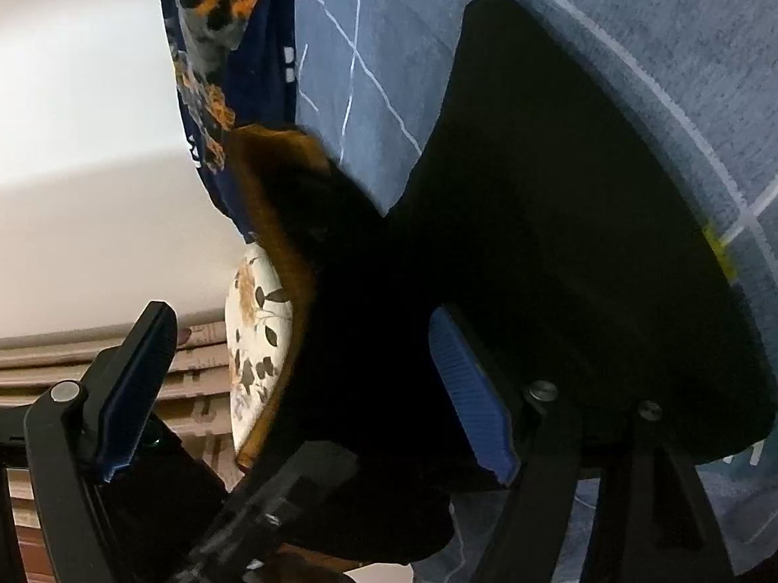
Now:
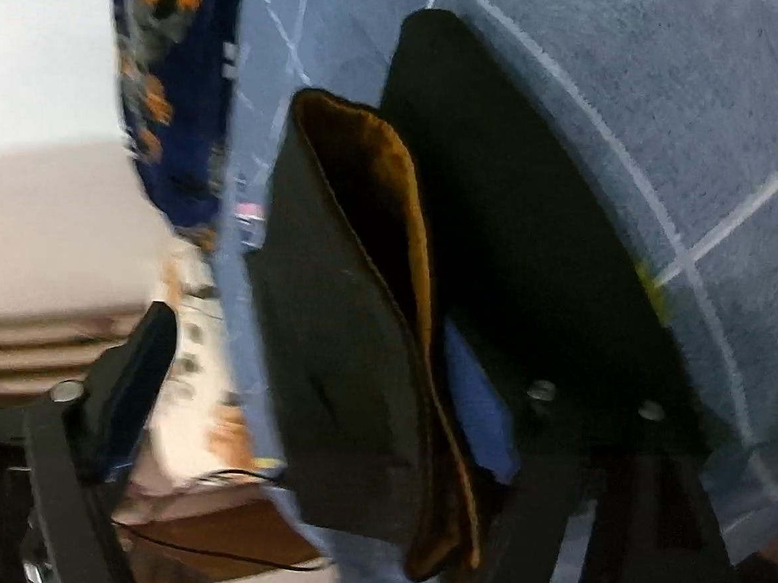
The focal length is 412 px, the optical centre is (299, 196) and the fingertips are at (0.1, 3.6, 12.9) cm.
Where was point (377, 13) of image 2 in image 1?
[435, 4]
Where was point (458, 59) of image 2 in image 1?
[519, 41]
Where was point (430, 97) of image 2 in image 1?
[497, 80]
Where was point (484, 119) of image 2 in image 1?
[551, 96]
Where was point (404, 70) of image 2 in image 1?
[468, 57]
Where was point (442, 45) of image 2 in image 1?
[503, 30]
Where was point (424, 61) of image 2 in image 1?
[486, 47]
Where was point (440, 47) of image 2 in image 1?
[501, 32]
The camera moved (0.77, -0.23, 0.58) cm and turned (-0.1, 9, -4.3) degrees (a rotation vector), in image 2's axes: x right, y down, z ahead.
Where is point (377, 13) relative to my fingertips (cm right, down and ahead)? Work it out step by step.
In image 1: (435, 4)
Lens distortion: too large to triangulate
Estimated depth ≈ 17.8 cm
Right of the camera ≈ 3.7 cm
Down from the camera ≈ -8.6 cm
Offset = (right, down, depth) − fingertips = (3.7, -8.6, 17.8) − (0.1, 3.6, 12.9) = (3.6, -12.2, 4.9) cm
Between the fingers? no
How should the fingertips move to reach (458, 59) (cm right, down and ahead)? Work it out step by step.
In image 1: (519, 41)
Lens distortion: too large to triangulate
Estimated depth ≈ 11.5 cm
Right of the camera ≈ 4.9 cm
Down from the camera ≈ -4.2 cm
Offset = (right, down, depth) − fingertips = (4.9, -4.2, 11.5) − (0.1, 3.6, 12.9) = (4.8, -7.8, -1.4) cm
Between the fingers? no
